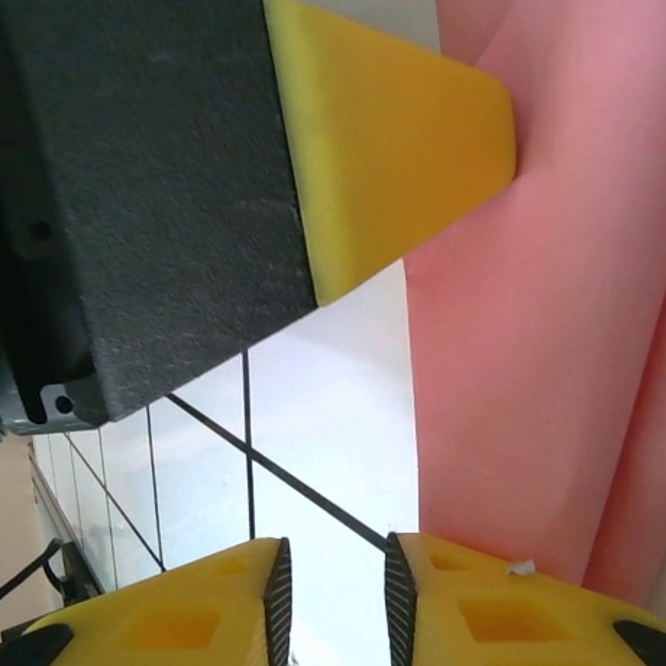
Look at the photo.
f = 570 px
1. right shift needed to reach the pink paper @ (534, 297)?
Yes.
